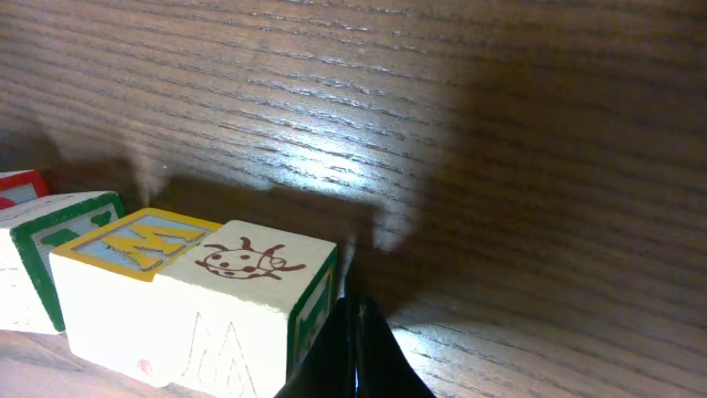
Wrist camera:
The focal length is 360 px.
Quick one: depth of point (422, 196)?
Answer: I'd estimate 3.2 inches.
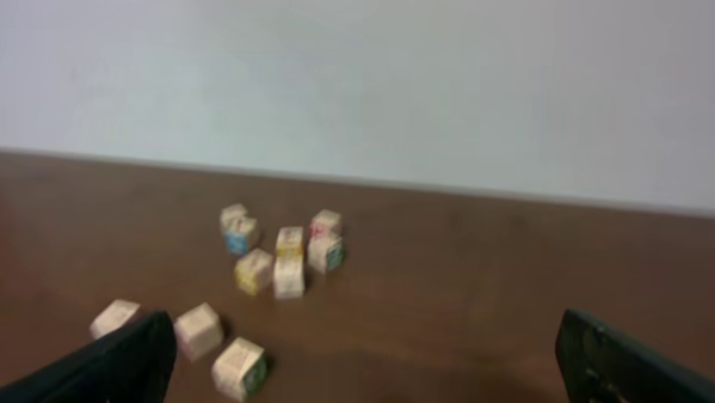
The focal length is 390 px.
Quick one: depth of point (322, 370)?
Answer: I'd estimate 13.8 inches.
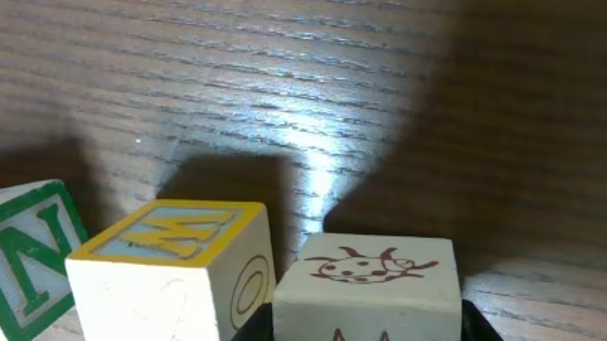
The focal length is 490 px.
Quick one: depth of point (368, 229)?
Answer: I'd estimate 4.2 inches.
